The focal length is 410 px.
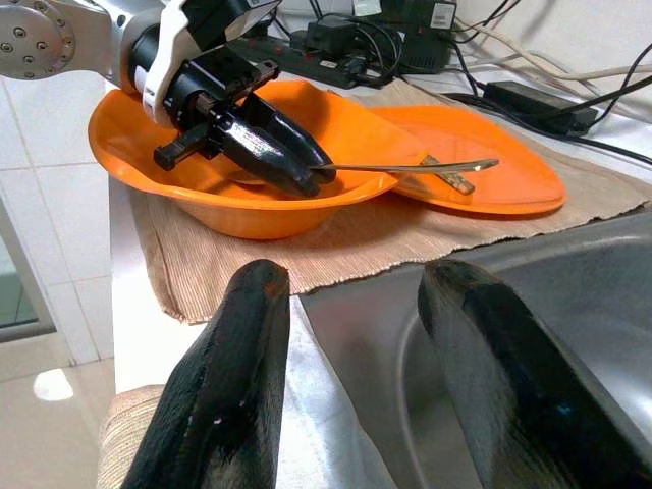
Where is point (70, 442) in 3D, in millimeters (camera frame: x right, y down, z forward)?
(-553, 438, 868)

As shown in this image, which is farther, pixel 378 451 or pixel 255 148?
pixel 255 148

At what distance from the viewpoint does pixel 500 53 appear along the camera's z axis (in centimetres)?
61.1

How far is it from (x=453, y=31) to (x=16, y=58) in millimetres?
616

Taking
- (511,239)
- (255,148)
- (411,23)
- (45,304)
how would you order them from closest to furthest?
(255,148), (511,239), (411,23), (45,304)

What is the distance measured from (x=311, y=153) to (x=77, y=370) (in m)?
1.011

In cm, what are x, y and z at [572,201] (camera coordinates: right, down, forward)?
(20.0, -3.1, 33.1)

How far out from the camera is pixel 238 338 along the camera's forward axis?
0.221 feet

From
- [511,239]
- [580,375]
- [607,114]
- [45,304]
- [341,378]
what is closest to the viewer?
[580,375]

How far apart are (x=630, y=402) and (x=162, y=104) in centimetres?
45.6

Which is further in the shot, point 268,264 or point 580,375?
point 268,264

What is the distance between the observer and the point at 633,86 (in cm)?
40.0

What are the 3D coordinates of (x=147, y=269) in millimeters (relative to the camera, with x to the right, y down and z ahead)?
(-103, 17, 230)

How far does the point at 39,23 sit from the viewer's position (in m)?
0.230

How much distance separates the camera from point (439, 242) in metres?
0.263

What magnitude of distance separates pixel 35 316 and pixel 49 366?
14.3cm

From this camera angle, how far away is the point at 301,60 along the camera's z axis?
58.4 centimetres

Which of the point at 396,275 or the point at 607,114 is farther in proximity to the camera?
the point at 607,114

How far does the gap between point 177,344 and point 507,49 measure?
62.4 cm

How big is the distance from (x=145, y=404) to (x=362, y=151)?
0.211m

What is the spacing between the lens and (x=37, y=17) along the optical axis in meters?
0.228

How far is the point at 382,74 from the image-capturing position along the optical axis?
22.86 inches

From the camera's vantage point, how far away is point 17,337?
1039 millimetres
